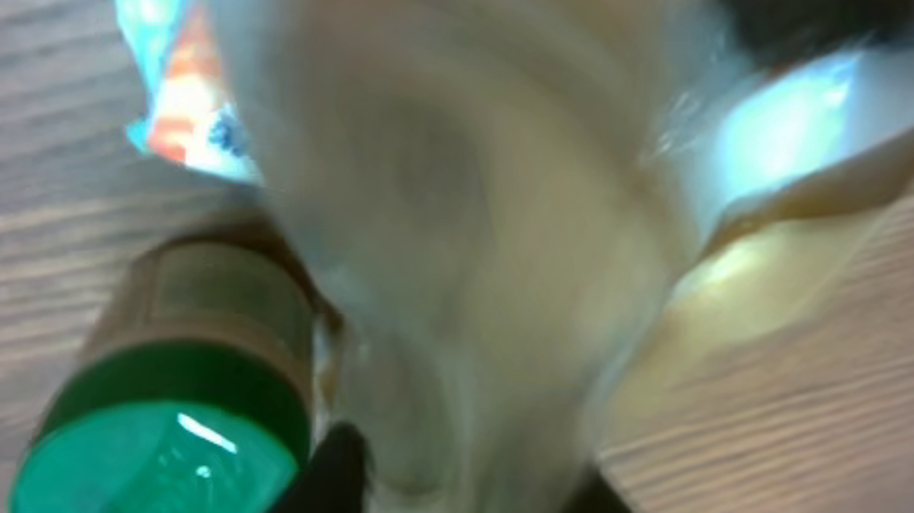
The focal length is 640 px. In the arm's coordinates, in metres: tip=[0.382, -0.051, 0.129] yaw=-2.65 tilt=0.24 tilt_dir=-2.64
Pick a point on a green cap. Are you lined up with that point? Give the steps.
Green cap: pixel (172, 437)
Going straight down, the gripper lands at: (376, 167)
Offset right in the picture ≈ -0.056 m
Offset up in the picture ≈ -0.030 m
Picture right, in the arm's axes = (cos(yaw), sin(yaw)) = (cos(-2.65), sin(-2.65)) = (-0.882, -0.472)
Picture up, in the arm's axes = (-sin(yaw), cos(yaw)) = (0.472, -0.882)
Move = offset right × picture right + offset up × picture up = -0.056 × (-0.882, -0.472) + (-0.030) × (0.472, -0.882) = (0.035, 0.053) m
Goal = tip + move = (0.382, -0.051) + (0.035, 0.053) = (0.417, 0.002) m
Length of the move = √(0.035² + 0.053²) = 0.064 m
Lined up (within 0.02 m)? 0.064 ≥ 0.02, so no
